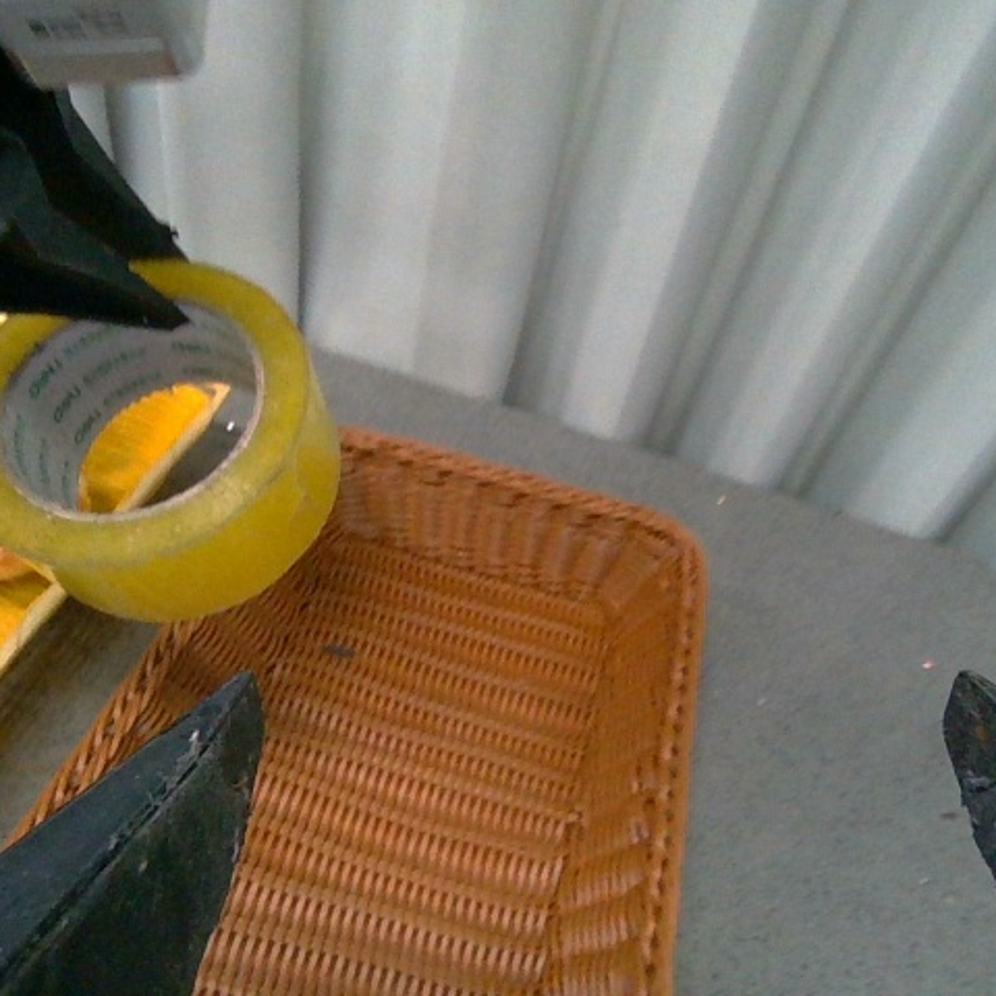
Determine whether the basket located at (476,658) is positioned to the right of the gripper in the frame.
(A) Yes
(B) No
(B) No
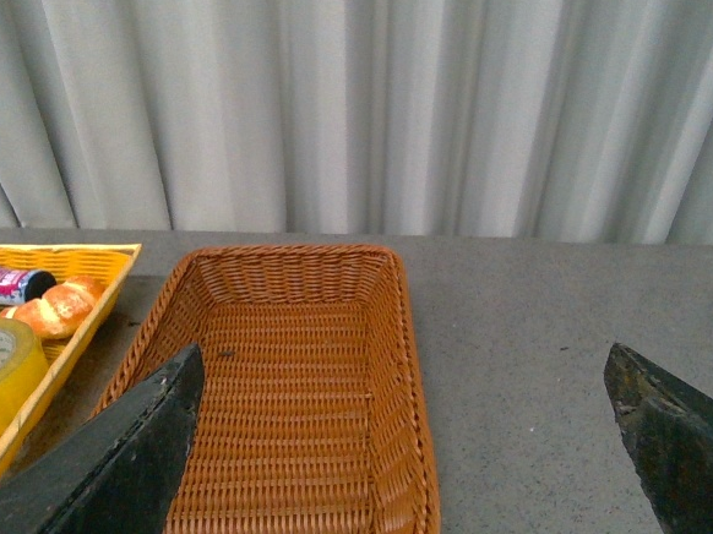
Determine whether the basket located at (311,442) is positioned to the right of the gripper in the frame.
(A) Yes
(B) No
(B) No
